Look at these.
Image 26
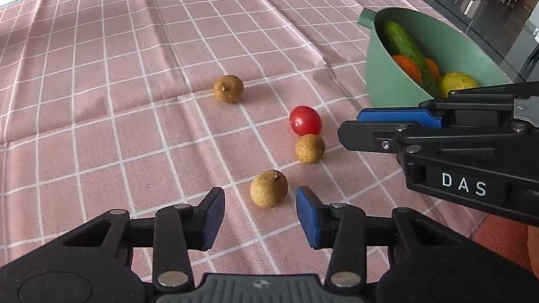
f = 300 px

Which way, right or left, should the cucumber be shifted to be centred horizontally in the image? left
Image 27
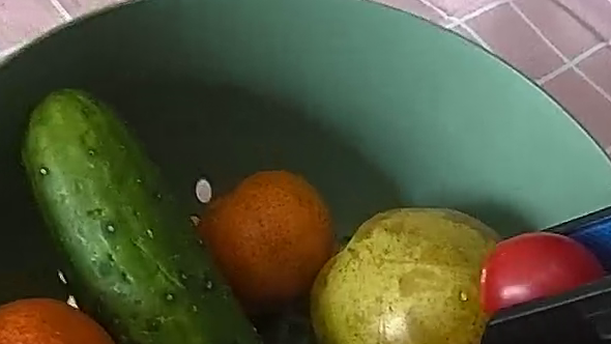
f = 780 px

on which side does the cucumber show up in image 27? left
